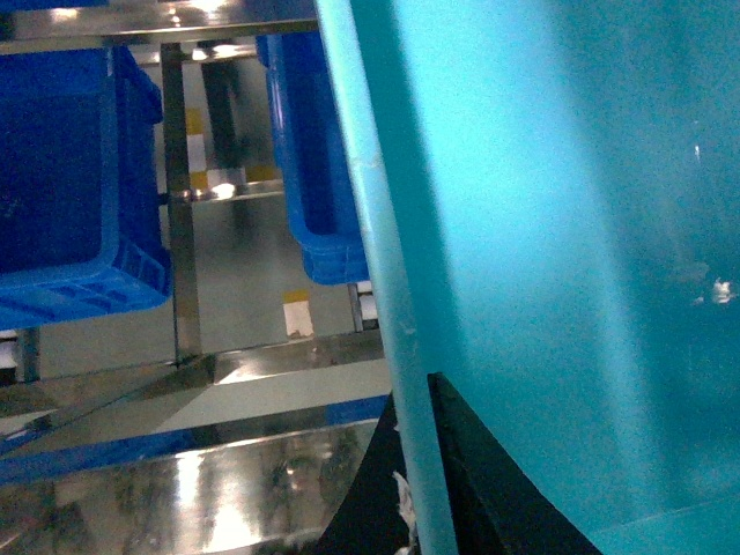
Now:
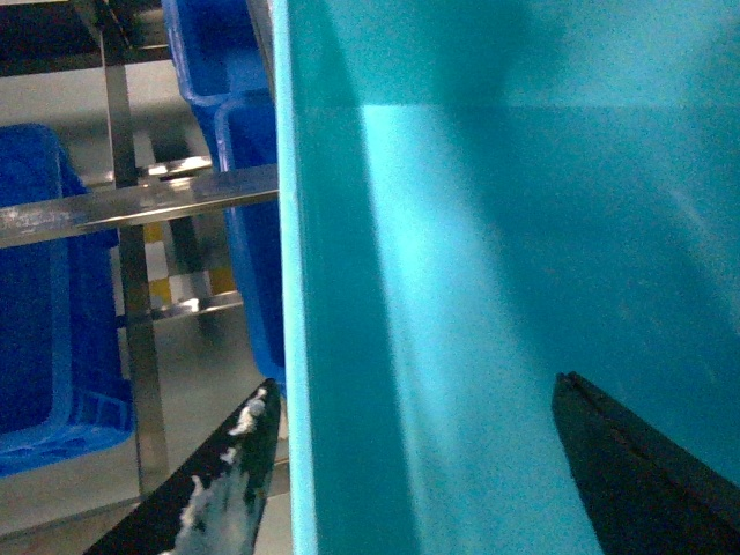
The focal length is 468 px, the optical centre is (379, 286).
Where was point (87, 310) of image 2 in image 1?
[132, 170]
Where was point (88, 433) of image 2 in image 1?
[130, 287]
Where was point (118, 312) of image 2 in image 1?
[160, 190]
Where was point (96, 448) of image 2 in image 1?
[137, 307]
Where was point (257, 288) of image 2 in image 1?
[295, 157]
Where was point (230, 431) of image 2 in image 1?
on the gripper
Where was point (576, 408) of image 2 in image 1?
on the gripper
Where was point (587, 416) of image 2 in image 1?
on the gripper
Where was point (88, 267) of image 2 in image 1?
[133, 131]
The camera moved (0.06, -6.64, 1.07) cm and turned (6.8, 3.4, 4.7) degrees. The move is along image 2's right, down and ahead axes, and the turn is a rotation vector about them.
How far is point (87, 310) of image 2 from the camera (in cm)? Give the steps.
In image 1: (132, 170)
Lens distortion: small
With the camera's turn undone = (132, 170) rotated by (-6.8, -3.4, -4.7) degrees = (94, 246)
Shift in y = 246 - 310 = -64 px
Pixels from centre = 246 - 286 = -40 px
Depth = (focal length * move down - pixels from centre * move ahead) / shift = (468 * (-6.64) - (-40) * 1.07) / (-64) = (-3107.52 - (-42.8)) / (-64) = -3064.72 / (-64) = 47.9 cm
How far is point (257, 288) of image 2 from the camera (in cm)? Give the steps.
In image 1: (295, 157)
Lens distortion: small
With the camera's turn undone = (295, 157) rotated by (-6.8, -3.4, -4.7) degrees = (260, 222)
Shift in y = 222 - 288 = -66 px
Pixels from centre = 222 - 286 = -64 px
Depth = (focal length * move down - pixels from centre * move ahead) / shift = (468 * (-6.64) - (-64) * 1.07) / (-66) = (-3107.52 - (-68.48)) / (-66) = -3039.04 / (-66) = 46.0 cm
